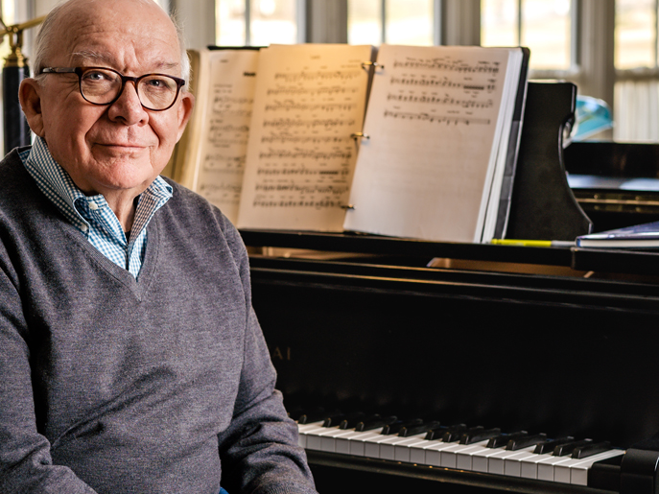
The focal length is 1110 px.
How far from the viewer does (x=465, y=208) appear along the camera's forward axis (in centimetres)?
203

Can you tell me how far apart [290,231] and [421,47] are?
0.44 meters

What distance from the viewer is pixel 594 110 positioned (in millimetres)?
3680

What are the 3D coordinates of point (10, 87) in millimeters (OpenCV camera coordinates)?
(-742, -370, 2585)

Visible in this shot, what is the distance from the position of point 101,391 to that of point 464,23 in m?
5.70

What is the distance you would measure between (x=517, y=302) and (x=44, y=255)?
2.88 ft

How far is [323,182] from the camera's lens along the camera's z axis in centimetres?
220

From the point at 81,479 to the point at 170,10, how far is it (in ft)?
13.1

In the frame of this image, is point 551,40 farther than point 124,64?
Yes

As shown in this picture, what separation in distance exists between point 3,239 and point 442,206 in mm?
944

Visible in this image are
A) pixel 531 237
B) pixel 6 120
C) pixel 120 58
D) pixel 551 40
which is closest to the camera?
pixel 120 58

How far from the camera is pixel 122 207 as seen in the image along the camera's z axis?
1.48 m

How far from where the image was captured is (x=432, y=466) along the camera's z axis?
1813mm

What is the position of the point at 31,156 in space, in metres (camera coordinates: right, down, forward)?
(-0.38, -0.12, 1.42)

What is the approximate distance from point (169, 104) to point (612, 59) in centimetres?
631

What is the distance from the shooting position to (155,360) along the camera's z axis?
1.40 m

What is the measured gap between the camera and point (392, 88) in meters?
2.15

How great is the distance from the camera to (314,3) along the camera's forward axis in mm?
6052

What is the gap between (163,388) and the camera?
1.42 meters

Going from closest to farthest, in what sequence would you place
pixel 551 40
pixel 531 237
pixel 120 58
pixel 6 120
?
pixel 120 58, pixel 531 237, pixel 6 120, pixel 551 40

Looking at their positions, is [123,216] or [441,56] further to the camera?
[441,56]

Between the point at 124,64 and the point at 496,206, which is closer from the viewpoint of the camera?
the point at 124,64

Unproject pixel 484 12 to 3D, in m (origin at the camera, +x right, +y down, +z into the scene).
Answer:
(0.96, -1.45, 6.90)
